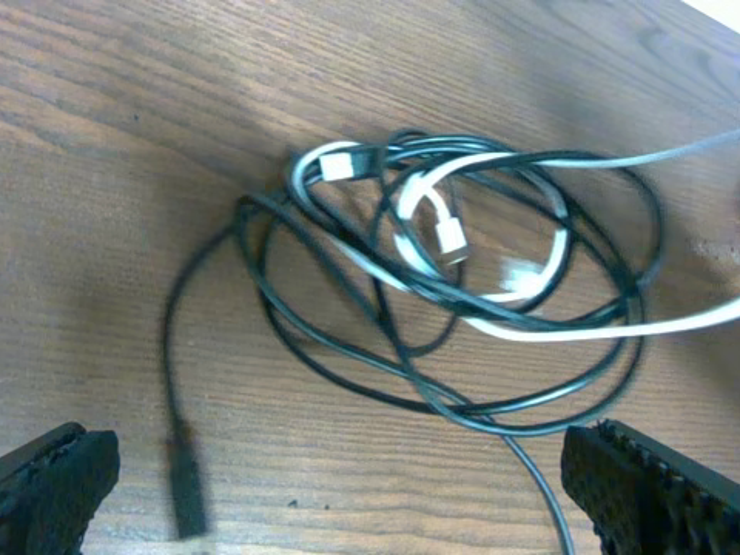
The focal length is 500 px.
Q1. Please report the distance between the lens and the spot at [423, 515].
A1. 0.259 m

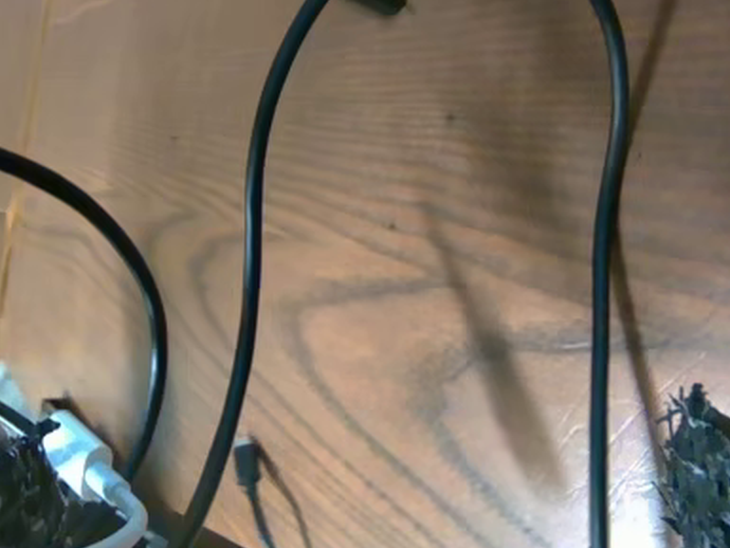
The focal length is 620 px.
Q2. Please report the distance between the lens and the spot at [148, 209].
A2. 0.459 m

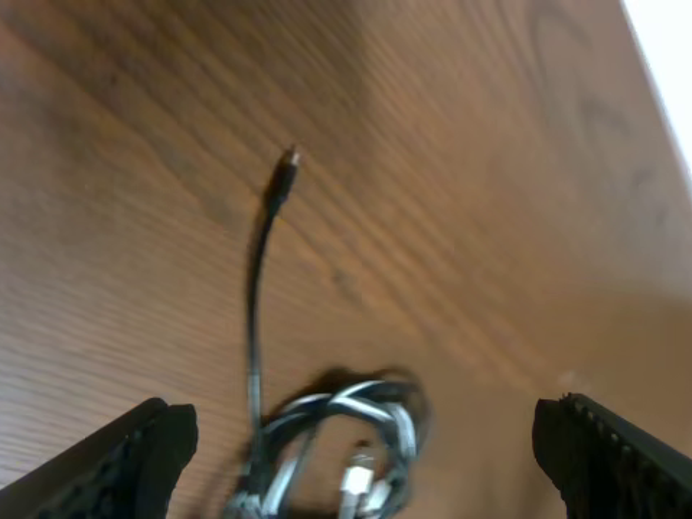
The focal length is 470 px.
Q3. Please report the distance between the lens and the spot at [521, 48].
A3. 0.322 m

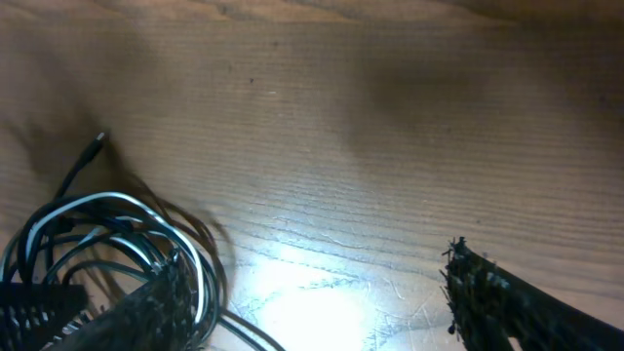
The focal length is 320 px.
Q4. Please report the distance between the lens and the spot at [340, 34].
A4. 0.223 m

